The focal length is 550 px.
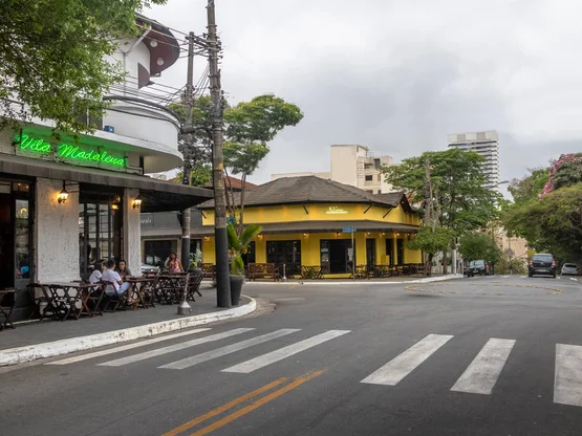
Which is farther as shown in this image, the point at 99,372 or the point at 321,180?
the point at 321,180

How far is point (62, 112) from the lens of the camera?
9793 mm

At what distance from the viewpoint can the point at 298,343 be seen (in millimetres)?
9789

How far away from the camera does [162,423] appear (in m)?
5.30

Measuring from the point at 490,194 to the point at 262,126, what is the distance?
68.4ft

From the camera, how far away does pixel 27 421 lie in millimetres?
5478

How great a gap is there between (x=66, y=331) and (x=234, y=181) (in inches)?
1567

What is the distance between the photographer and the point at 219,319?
1388 centimetres

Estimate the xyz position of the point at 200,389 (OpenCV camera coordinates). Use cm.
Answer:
(-107, 204, 659)

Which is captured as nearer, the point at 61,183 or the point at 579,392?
the point at 579,392

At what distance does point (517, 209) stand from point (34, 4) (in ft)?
147

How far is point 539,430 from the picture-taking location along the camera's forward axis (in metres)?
5.10

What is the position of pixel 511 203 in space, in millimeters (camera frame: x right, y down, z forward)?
(22060, -1418, 55459)

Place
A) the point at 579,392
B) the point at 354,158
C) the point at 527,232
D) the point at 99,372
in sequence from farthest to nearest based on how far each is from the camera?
the point at 354,158
the point at 527,232
the point at 99,372
the point at 579,392

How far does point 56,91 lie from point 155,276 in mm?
7193

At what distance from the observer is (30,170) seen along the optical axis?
37.0 feet

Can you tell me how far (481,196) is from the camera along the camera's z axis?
1748 inches

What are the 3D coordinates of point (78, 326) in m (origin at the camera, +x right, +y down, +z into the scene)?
(-4.47, 2.28, 11.61)

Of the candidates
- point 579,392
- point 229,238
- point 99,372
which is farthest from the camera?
point 229,238

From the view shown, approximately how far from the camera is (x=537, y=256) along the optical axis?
4246 cm

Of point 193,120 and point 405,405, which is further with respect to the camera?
point 193,120

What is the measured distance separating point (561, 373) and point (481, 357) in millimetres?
1238

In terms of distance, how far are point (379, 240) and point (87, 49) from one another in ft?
97.1
